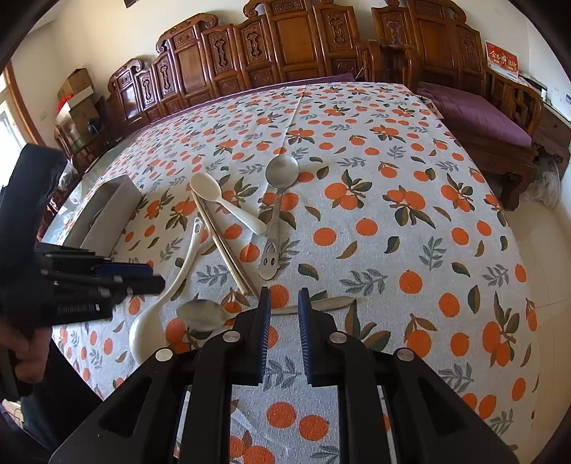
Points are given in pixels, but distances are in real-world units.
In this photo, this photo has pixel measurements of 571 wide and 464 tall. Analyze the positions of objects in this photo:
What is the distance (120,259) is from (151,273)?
5.08 inches

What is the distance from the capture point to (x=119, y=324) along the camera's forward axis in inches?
7.41

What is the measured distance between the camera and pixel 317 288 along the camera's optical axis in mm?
173

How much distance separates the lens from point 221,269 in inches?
8.07

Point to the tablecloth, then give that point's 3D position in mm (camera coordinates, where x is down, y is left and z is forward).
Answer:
[392,214], at (-26, -108, 199)

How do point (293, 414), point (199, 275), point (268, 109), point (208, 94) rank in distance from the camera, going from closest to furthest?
point (293, 414), point (199, 275), point (268, 109), point (208, 94)

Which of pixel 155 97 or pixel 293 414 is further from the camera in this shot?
pixel 155 97

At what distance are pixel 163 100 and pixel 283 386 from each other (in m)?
1.81

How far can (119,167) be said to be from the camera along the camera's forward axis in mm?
521

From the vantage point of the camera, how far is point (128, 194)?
0.30 metres

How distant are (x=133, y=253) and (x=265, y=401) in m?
0.25

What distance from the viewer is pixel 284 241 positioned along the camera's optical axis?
0.21 meters

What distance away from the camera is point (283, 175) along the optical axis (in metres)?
0.26

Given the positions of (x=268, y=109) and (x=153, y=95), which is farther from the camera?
(x=153, y=95)

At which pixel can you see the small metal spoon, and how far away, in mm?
(203, 312), 168 mm

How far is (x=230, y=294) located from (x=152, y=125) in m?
1.66

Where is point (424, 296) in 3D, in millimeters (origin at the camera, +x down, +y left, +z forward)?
(44, -112, 146)

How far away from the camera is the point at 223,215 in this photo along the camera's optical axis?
252mm

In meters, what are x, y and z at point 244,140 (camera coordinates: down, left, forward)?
(-0.179, 0.071, 0.361)
